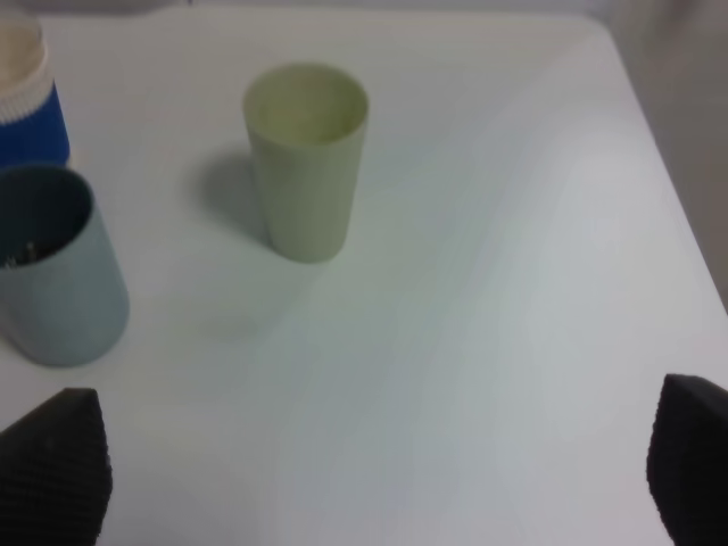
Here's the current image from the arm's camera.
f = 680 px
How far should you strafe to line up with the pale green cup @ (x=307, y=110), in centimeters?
3.6 cm to the left
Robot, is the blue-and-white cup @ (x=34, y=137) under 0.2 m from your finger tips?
No
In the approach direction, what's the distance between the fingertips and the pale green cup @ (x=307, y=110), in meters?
Approx. 0.331 m
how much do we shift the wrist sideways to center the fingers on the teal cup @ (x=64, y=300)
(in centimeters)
15.4 cm to the left
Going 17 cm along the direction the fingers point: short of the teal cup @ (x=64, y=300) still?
Yes
